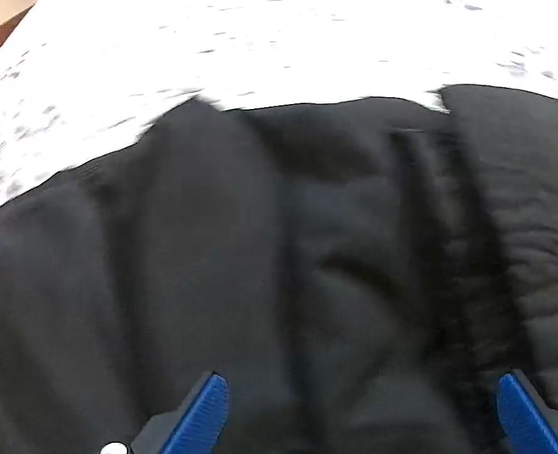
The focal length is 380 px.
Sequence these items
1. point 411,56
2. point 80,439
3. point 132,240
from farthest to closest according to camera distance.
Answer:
point 411,56, point 132,240, point 80,439

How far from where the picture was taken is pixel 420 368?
0.431 ft

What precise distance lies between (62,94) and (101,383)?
1.104 ft

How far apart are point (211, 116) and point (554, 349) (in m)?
0.19

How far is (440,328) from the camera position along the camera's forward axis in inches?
5.41

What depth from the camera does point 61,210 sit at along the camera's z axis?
0.624 ft

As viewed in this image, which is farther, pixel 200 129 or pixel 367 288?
pixel 200 129

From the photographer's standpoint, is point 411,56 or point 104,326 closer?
point 104,326

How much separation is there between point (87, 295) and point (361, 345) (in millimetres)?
126

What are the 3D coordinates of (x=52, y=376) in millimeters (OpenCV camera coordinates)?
(-109, 62, 145)

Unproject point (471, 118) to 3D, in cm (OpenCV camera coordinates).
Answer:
(8.6, -5.3, 15.7)

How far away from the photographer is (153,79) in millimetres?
325

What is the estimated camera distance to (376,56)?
29.8cm

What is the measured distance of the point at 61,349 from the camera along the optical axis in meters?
0.15

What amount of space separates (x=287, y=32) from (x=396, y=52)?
10.6 centimetres

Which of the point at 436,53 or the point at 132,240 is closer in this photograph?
the point at 132,240

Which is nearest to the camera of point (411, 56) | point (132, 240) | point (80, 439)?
point (80, 439)

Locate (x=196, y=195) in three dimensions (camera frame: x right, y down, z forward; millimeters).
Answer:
(-39, -15, 176)

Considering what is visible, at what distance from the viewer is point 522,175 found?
141 millimetres

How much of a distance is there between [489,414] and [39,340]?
201 mm

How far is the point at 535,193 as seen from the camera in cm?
13.7

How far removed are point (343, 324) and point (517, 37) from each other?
363 millimetres

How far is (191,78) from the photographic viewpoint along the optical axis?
313mm
